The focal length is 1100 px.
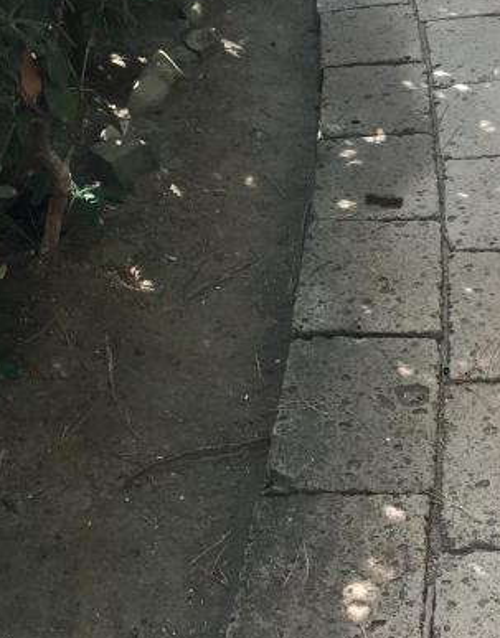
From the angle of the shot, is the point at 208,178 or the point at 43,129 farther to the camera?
the point at 208,178

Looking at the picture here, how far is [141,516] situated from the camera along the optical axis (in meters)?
2.44

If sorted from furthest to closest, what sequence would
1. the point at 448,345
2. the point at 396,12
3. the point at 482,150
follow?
the point at 396,12, the point at 482,150, the point at 448,345

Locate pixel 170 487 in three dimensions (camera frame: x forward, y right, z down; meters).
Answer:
(2.50, -0.17, 0.38)

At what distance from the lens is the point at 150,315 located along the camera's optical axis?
2.92m

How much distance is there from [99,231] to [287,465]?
3.35 feet

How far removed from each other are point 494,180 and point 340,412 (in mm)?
1014

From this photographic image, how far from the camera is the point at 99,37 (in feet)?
12.0

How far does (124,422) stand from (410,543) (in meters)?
0.79

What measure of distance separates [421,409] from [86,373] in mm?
830

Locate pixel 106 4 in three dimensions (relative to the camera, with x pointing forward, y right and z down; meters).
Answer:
(3.43, -0.44, -0.98)

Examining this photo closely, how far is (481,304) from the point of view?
2.71 m

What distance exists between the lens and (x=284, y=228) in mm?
3238

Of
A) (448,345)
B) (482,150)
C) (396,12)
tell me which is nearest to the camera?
(448,345)

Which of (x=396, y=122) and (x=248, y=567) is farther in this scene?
(x=396, y=122)

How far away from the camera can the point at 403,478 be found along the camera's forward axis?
2314 mm

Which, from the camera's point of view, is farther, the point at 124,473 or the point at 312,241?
the point at 312,241

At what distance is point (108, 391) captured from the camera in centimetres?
269

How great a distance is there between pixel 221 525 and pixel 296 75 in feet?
6.75

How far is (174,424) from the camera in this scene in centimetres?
264

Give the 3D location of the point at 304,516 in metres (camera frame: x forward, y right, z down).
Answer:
(2.28, 0.11, 0.41)

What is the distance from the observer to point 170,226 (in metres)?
3.20

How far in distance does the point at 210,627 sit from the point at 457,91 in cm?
205
